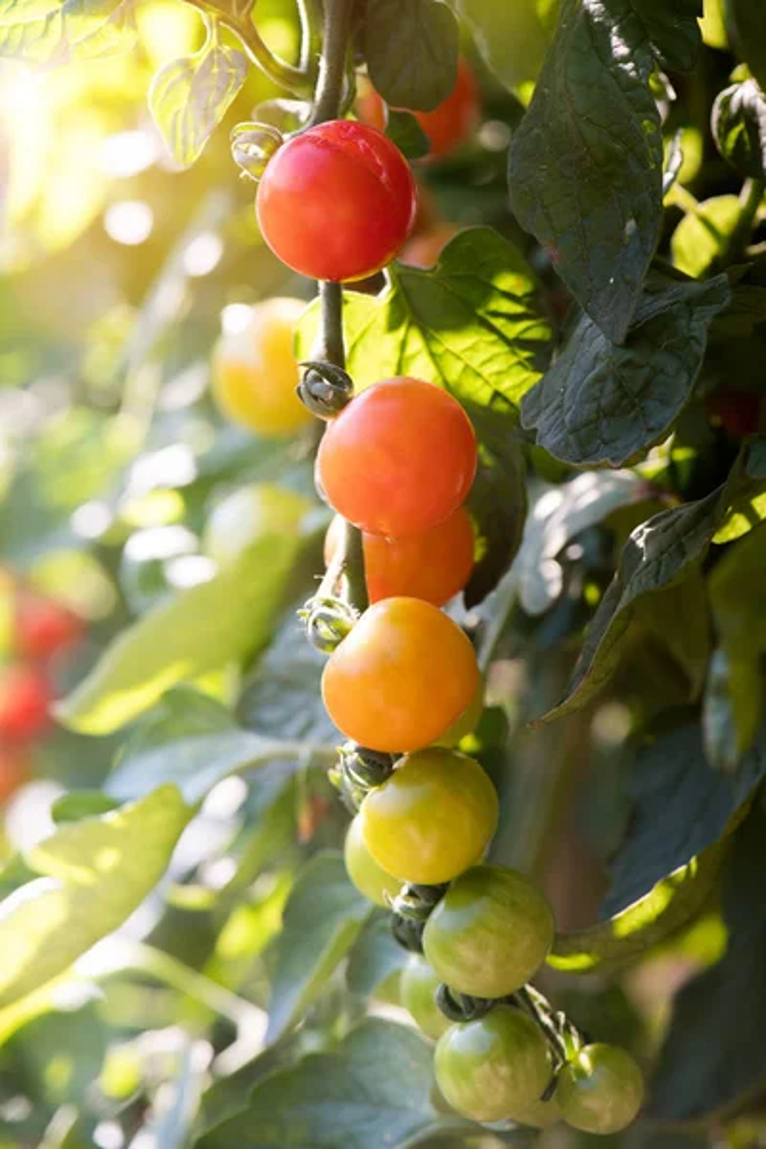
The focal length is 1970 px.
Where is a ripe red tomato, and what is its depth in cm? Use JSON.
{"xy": [337, 202], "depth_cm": 37.8}
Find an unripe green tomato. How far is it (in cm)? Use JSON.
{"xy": [429, 816], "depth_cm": 37.3}
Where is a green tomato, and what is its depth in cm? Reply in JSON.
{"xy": [489, 933], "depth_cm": 37.2}
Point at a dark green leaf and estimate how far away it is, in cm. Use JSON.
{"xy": [345, 1098], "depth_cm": 48.9}
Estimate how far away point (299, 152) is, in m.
0.380
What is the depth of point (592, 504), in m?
0.455
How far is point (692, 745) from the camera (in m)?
0.490
